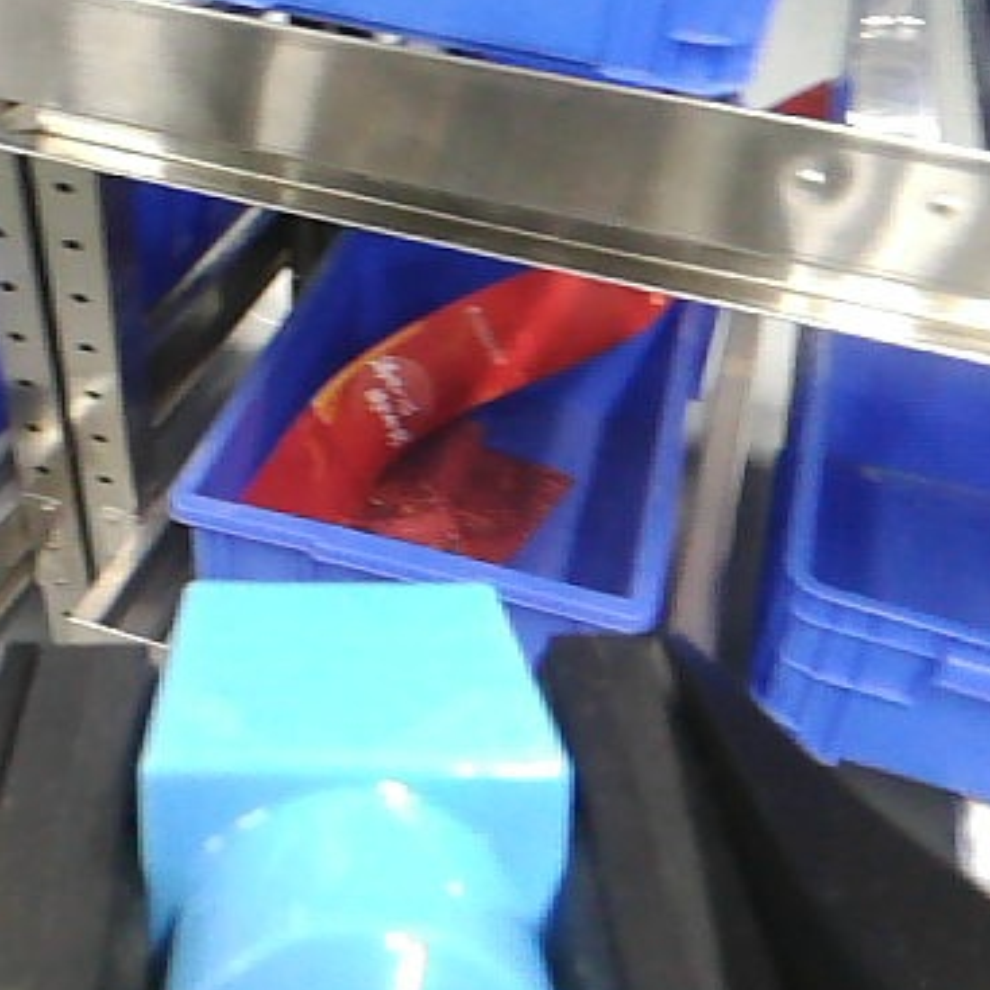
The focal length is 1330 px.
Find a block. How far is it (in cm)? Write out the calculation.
Pixel: (349, 718)
Opposite edges: (138, 824), (573, 824)
Apparent size = 573 - 138 = 435 px
Real size ~ 3.0 cm
Distance = focal length * real size / apparent size = 1330 * 3.0 / 435 = 9.2 cm
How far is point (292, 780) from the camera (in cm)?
9.1
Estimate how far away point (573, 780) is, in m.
0.09
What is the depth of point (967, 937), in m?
0.07
